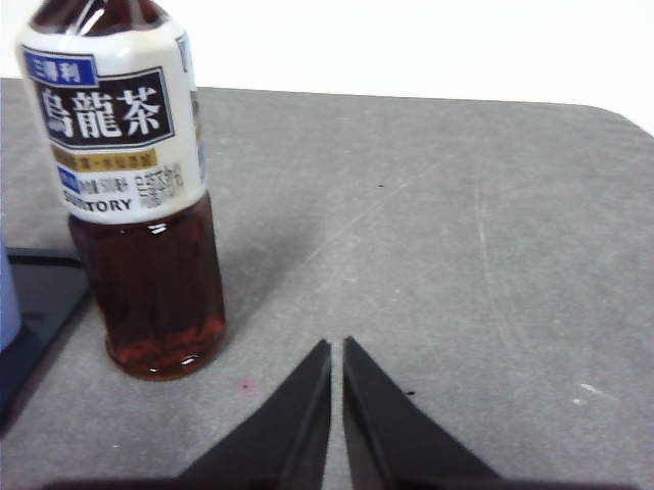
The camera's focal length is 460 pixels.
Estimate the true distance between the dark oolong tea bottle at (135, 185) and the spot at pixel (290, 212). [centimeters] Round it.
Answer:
About 21 cm apart.
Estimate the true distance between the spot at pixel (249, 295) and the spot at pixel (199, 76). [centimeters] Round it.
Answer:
About 46 cm apart.
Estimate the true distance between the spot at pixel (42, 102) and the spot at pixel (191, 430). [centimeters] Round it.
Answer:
About 16 cm apart.
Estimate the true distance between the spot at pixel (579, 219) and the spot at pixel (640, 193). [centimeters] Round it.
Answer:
About 10 cm apart.
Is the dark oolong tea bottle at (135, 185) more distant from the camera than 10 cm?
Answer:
Yep
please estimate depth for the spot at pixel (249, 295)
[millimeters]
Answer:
Looks like 306 mm.
